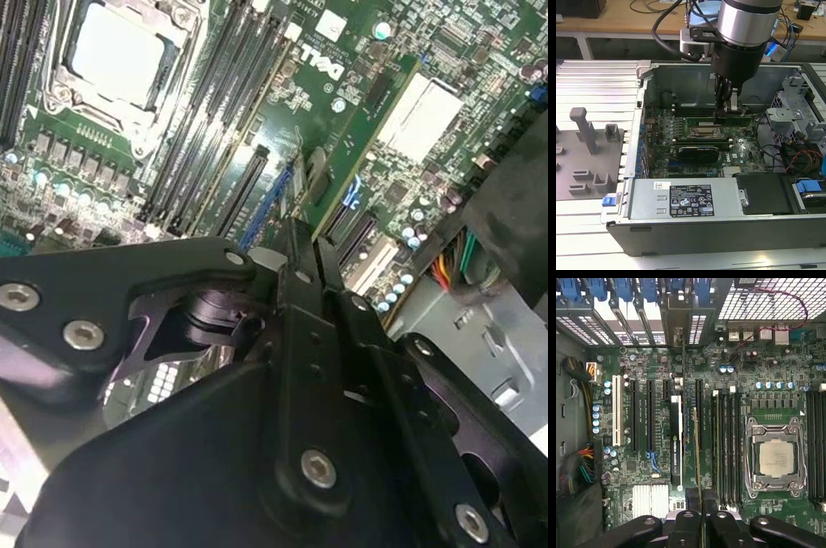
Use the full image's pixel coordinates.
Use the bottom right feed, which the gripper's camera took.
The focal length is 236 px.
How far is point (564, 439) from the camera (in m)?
0.241
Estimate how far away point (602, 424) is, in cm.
29.4
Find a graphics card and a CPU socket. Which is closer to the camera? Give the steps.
Graphics card: at (675, 442), depth ~ 22.9 cm
CPU socket: at (775, 458), depth ~ 29.4 cm
Depths: 22.9 < 29.4
Answer: graphics card
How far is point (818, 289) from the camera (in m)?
0.200
